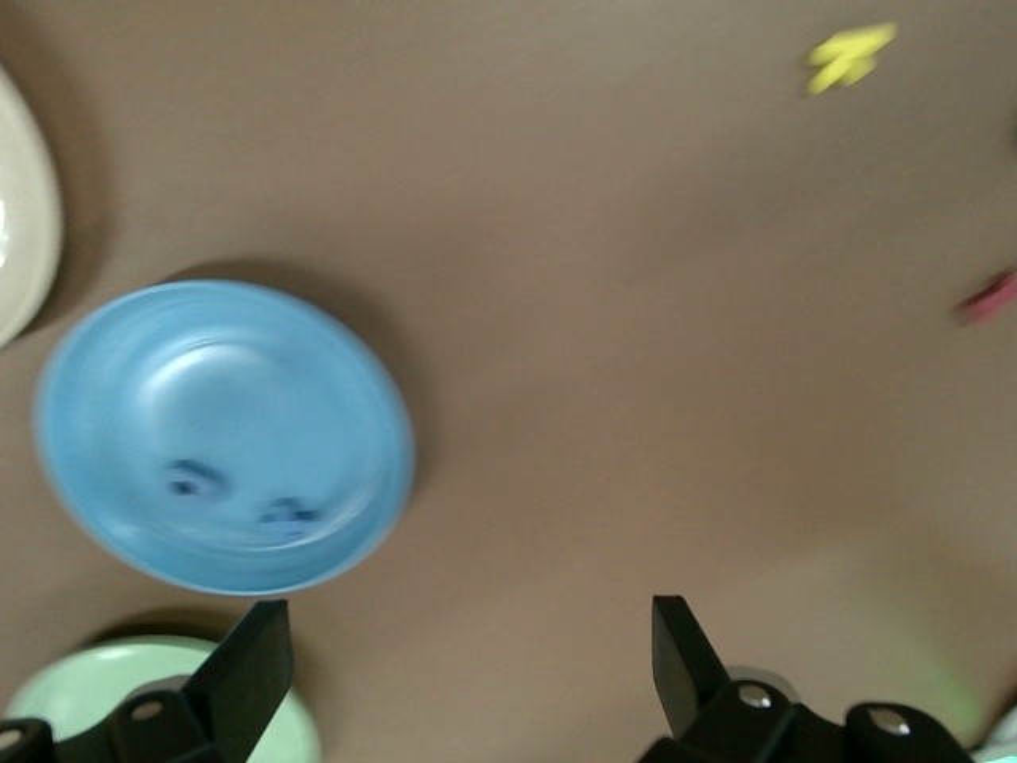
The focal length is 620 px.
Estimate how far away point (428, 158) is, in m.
0.32
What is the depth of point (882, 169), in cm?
33.6
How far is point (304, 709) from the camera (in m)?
0.45
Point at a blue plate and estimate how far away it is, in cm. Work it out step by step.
Position in the image: (224, 436)
Endpoints: (37, 438), (410, 438)
Apparent size = 410 − 37 = 373 px
True size ≈ 20.3 cm
Distance from the camera = focal length × true size ÷ apparent size = 620 × 20.3 ÷ 373 = 33.7 cm
